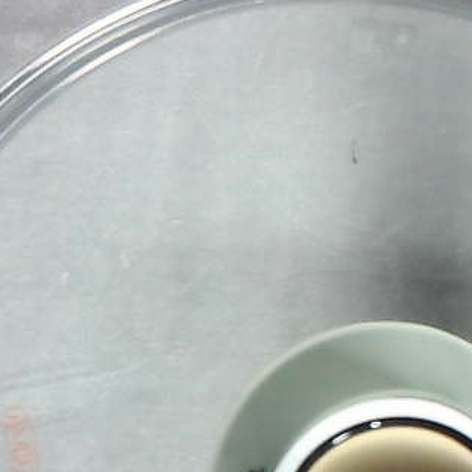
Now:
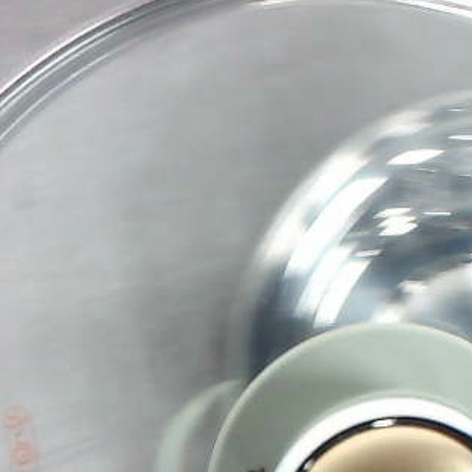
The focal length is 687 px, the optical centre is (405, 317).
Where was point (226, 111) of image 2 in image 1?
out of view
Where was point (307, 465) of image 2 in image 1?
moved
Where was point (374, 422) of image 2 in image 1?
moved
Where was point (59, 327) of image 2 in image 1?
[354, 283]
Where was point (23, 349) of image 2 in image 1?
[316, 293]
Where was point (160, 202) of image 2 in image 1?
out of view
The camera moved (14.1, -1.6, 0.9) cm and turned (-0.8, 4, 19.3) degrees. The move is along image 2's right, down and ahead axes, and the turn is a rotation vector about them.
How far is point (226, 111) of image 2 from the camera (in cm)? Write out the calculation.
Same point in image 1: out of view, so can't triangulate
Depth ≈ 44.5 cm
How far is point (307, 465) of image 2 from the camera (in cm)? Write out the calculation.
Same point in image 1: it moved, so can't triangulate
Depth ≈ 11.1 cm
